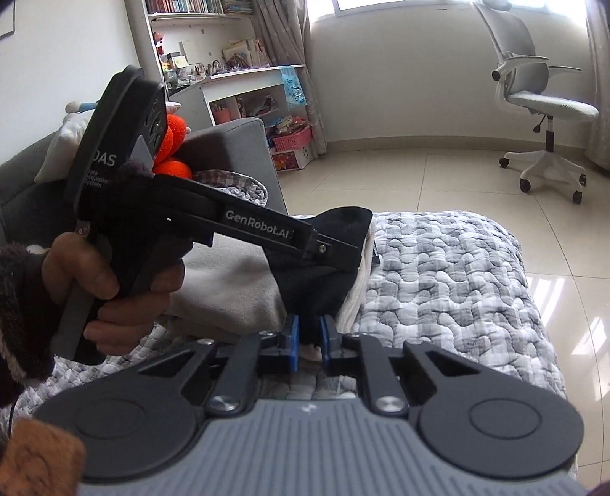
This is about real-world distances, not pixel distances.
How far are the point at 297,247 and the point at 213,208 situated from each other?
45 mm

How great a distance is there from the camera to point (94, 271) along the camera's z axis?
4.27 inches

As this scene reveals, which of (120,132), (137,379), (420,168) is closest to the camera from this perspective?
(137,379)

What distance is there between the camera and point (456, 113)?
1560 mm

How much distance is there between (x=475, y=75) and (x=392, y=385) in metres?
2.053

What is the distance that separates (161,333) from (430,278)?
0.843 ft

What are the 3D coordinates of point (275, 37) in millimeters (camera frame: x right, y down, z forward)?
(-218, -1531, 1575)

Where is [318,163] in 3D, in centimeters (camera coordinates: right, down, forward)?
(8.5, -63.5, 195.2)

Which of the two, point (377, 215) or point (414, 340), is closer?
point (414, 340)

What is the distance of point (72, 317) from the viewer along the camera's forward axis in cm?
11.7

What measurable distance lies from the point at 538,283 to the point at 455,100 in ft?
4.755

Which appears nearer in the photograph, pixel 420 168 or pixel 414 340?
pixel 414 340

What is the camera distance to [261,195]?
0.695 m

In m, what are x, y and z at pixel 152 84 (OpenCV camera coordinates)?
(-0.079, -0.086, 0.111)

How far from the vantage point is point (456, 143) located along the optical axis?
5.489 ft

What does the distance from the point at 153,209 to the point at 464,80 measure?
2.030 m

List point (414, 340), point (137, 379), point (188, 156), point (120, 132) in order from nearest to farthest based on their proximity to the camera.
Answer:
point (137, 379), point (120, 132), point (414, 340), point (188, 156)

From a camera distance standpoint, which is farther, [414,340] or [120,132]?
[414,340]

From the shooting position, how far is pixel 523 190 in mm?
1053

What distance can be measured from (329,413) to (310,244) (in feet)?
0.318

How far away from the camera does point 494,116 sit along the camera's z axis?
4.728 ft

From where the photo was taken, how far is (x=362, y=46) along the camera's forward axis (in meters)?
1.535

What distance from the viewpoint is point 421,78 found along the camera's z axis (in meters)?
1.523
